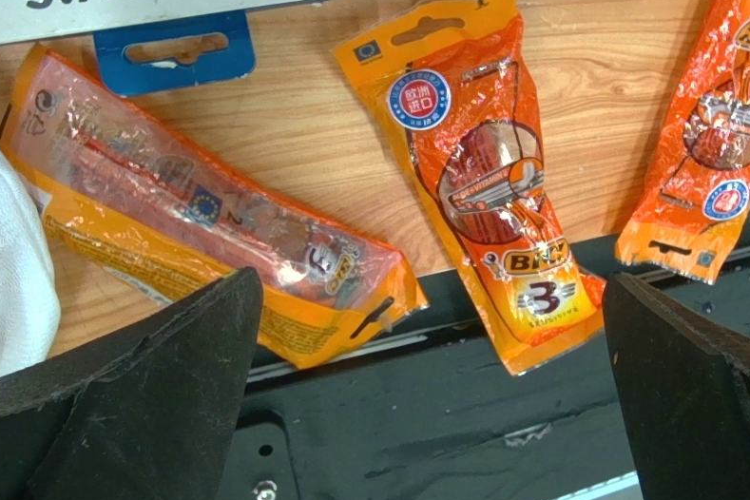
Q1. How far does the hand have to reach forward to get level with the black rail at (504, 443)?
[a] 69 millimeters
[b] 34 millimeters
A1. b

Q2. What lateral offset separates the black rail at (504, 443) from the gripper's fingertips?
[a] left: 37 millimeters
[b] right: 37 millimeters
A2. b

